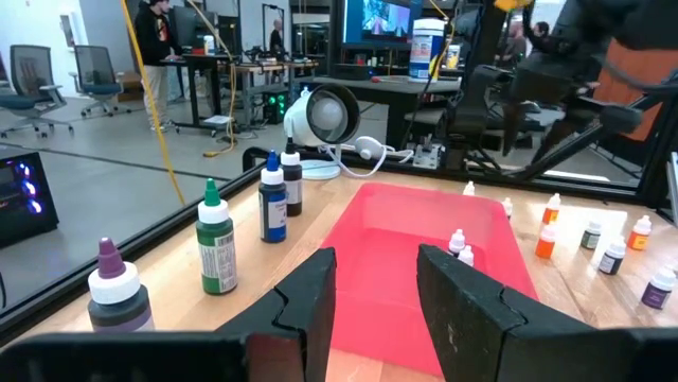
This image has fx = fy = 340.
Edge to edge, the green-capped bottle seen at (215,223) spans 0.032 m.
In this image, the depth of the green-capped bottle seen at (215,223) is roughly 0.319 m.
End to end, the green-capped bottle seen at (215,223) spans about 0.117 m.
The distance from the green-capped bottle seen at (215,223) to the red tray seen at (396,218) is 0.245 m.
